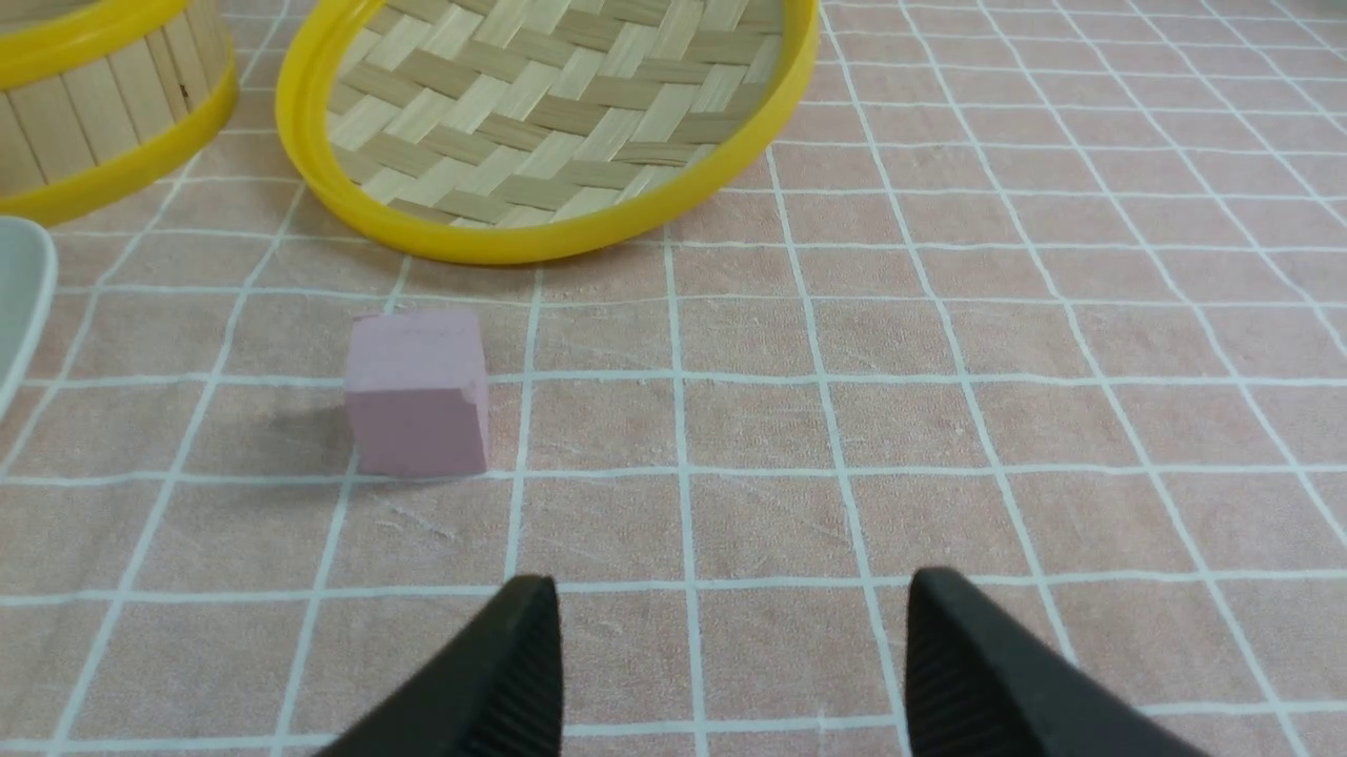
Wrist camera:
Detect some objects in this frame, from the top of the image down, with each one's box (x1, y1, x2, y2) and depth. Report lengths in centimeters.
1. yellow woven basket: [0, 0, 238, 226], 35.3 cm
2. yellow woven basket: [277, 0, 818, 265], 40.0 cm
3. white bowl: [0, 217, 57, 417], 30.7 cm
4. pink cube: [345, 308, 488, 477], 25.5 cm

